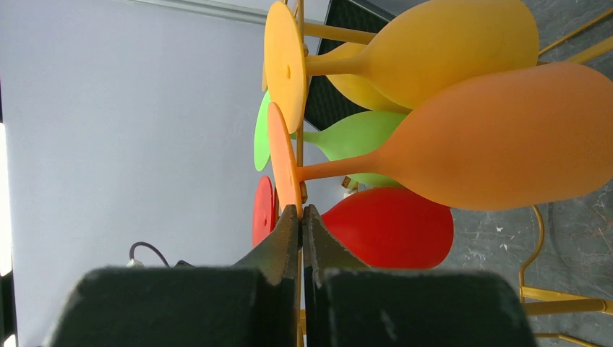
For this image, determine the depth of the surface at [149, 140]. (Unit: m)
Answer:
0.847 metres
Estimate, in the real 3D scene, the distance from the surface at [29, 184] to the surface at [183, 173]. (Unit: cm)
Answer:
38.2 centimetres
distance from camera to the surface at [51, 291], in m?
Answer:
0.872 metres
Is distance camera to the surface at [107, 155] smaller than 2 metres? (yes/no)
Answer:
yes
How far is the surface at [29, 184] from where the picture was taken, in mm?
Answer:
808 millimetres
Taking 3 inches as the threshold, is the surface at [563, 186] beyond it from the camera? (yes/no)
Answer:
yes
